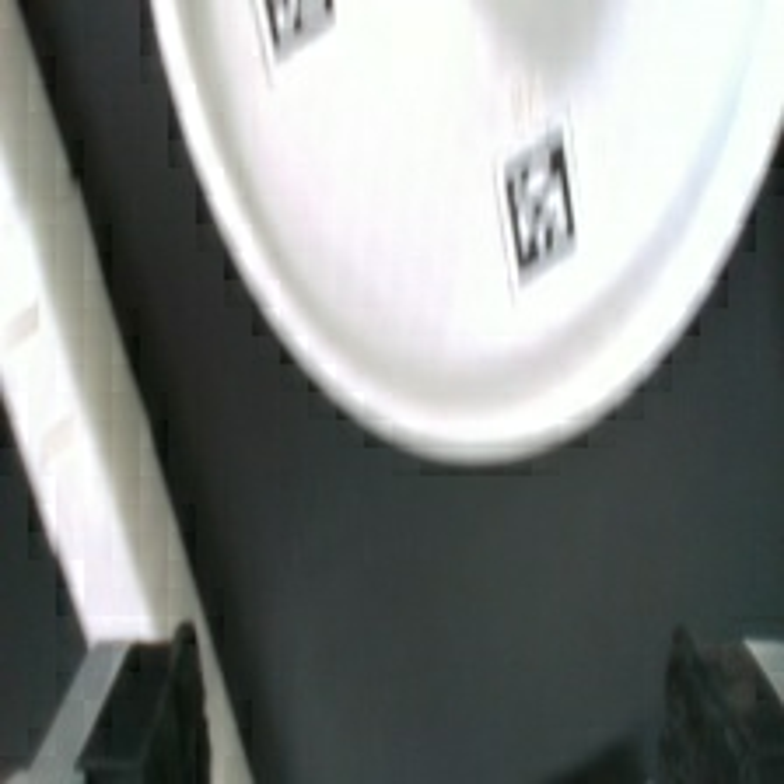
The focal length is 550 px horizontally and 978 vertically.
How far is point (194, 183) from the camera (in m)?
0.18
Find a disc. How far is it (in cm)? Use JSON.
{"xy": [477, 225], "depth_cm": 18.4}
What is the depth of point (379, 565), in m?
0.20
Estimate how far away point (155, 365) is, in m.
0.19
